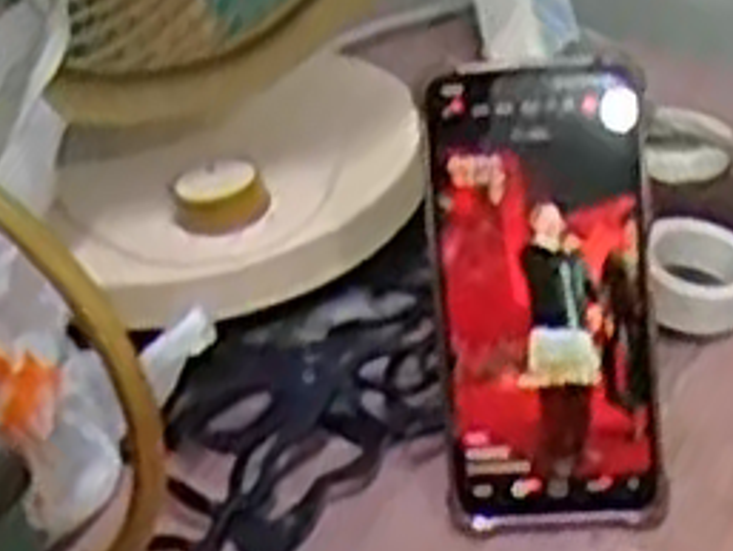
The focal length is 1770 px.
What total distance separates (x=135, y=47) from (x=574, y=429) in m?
0.220

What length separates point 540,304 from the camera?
24.64 inches

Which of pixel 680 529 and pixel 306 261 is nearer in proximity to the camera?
pixel 680 529

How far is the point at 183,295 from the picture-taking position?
72.3cm

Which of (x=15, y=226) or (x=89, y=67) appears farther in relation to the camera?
(x=89, y=67)

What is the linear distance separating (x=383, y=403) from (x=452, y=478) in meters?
0.060

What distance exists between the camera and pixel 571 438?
0.637 metres

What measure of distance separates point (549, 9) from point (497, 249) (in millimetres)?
275

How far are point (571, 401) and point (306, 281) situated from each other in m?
0.138

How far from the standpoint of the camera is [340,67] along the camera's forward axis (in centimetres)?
85.0

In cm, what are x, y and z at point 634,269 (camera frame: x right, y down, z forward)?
(9.4, -0.2, 61.8)

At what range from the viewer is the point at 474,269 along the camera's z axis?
0.628m

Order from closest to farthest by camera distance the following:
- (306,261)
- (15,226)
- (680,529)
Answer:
(15,226) → (680,529) → (306,261)

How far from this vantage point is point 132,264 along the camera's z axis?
0.730 m

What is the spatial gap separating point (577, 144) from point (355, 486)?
160mm

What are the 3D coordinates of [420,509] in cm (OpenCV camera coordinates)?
(2.0, 8.8, 66.5)

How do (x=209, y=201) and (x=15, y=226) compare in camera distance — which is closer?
(x=15, y=226)

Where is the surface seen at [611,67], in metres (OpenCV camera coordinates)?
(0.084, -0.072, 0.605)

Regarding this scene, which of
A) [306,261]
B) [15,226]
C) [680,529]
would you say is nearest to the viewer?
[15,226]

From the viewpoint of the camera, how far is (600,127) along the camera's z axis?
0.610 meters

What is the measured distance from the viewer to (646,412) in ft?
2.064

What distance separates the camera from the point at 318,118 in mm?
828

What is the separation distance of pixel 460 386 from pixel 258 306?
11.6 cm
